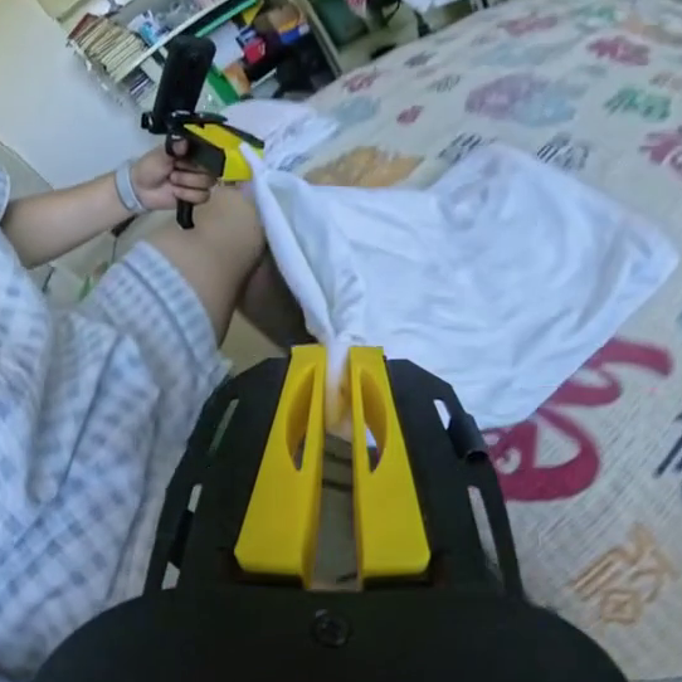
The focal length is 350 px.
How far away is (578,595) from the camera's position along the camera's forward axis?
0.474 ft

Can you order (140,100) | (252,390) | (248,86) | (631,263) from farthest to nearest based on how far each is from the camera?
(248,86) > (140,100) > (631,263) > (252,390)

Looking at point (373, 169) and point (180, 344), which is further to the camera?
point (373, 169)

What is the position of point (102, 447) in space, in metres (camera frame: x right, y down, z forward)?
(-0.173, 0.075, 0.215)

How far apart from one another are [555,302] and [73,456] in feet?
1.171

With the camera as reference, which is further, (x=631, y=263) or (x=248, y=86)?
(x=248, y=86)

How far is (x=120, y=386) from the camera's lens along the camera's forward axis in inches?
9.71

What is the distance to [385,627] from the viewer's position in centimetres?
4.3

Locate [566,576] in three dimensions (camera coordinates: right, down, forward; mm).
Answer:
(134, 137, 153)

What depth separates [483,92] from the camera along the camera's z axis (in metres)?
0.403

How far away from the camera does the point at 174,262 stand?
36.8 centimetres

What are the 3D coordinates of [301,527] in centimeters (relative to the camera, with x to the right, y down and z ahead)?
(-0.8, 3.6, 6.3)

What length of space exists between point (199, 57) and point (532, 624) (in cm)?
43.4

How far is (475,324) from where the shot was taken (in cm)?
23.1

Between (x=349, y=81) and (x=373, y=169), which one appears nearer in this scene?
(x=373, y=169)

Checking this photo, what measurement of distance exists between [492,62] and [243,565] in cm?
68.4

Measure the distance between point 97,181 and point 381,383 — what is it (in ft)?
1.447

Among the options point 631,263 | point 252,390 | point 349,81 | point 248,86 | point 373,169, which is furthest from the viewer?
point 248,86

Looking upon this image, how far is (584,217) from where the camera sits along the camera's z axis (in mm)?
235

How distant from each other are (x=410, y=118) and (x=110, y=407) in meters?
0.498

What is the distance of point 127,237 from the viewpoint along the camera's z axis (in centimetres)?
207.5

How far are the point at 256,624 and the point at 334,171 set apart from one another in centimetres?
48.6

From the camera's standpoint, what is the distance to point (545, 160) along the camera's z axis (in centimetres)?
29.4
